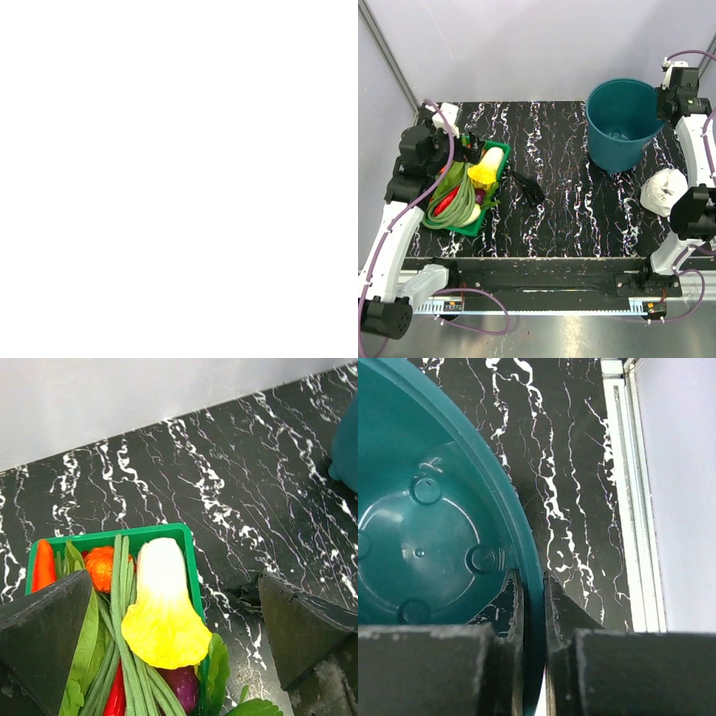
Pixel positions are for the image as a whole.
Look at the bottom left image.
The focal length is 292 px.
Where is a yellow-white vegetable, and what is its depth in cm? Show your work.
Location: (160, 611)
Endpoints: (122, 621), (188, 597)
Size in pixels = sqrt((188 - 122)**2 + (621 - 597)**2) = 70 px
Physical size ~ 9.3 cm
Distance = focal length * physical size / size in pixels = 292 * 9.3 / 70 = 38.8 cm
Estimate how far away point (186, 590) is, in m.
0.410
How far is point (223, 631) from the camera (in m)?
0.439
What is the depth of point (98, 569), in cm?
40.9
